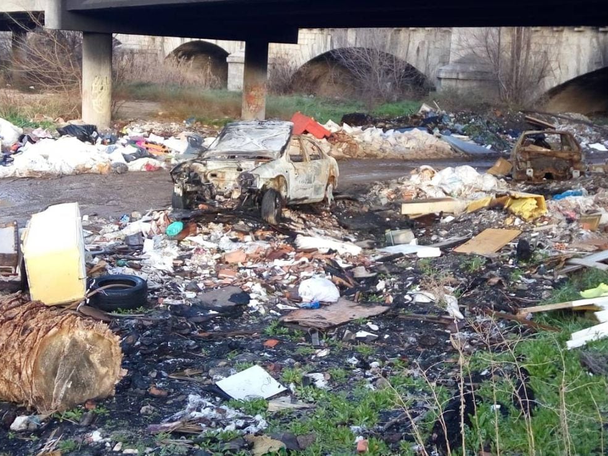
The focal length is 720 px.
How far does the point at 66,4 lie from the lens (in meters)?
21.2

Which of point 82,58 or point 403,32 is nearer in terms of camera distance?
point 82,58

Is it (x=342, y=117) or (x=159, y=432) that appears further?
(x=342, y=117)

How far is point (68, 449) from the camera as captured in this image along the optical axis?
16.9ft

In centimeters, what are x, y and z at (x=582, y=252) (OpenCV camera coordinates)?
(404, 36, 1047)

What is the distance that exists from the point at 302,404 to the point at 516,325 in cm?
284

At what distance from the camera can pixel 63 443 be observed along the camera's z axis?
205 inches

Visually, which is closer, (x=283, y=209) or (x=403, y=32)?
(x=283, y=209)

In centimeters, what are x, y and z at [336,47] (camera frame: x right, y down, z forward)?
(198, -1095, 4360)

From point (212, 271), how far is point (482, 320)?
3943mm

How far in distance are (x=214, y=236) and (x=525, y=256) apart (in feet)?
15.4

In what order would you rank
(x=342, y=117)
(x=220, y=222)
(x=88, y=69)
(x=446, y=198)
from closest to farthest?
(x=220, y=222)
(x=446, y=198)
(x=88, y=69)
(x=342, y=117)

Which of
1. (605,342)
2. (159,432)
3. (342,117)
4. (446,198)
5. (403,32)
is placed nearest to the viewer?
(159,432)

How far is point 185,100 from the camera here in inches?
1110

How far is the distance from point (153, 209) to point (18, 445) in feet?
28.5

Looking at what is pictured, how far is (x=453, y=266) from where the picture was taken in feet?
33.8

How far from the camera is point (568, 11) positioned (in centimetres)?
1723

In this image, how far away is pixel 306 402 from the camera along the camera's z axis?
6.23 metres

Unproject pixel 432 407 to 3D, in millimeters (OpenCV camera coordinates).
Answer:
(975, 1367, 5471)

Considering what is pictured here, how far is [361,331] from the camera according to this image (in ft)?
26.4

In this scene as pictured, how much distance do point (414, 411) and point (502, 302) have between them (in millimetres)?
3277

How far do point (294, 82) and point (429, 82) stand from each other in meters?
8.79

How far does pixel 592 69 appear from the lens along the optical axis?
1359 inches
